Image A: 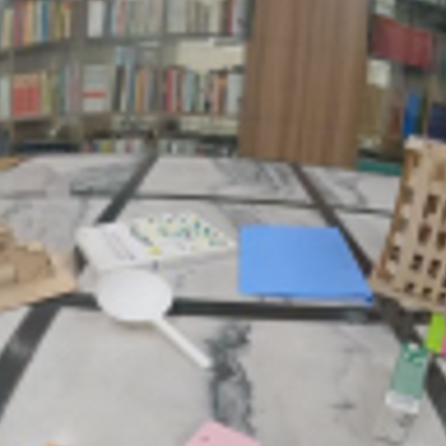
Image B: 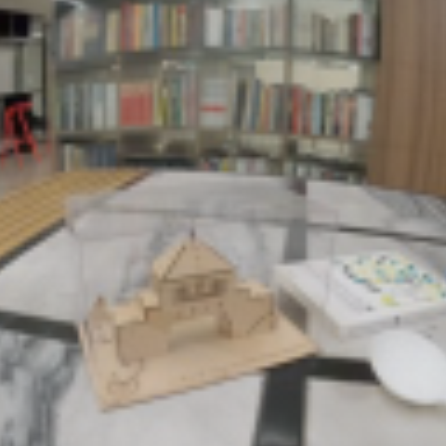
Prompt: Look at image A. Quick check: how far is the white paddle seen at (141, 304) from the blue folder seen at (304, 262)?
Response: Estimated: 34.6 cm.

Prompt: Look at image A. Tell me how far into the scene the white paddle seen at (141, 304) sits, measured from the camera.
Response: About 58.5 cm from the camera.

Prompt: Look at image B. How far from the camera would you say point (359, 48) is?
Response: Depth: 197.9 cm.

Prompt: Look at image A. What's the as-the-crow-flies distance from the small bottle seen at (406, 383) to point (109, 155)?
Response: It's about 149.9 cm.

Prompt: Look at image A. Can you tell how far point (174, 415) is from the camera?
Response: Its depth is about 40.5 cm.

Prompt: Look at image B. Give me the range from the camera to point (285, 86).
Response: Around 210.6 cm.

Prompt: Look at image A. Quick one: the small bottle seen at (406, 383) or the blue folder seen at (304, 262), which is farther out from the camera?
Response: Looks like the blue folder.

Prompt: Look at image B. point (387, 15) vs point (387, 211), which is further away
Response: Point (387, 15), I'd say.

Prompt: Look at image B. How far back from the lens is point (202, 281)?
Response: I'd say 47.0 cm.

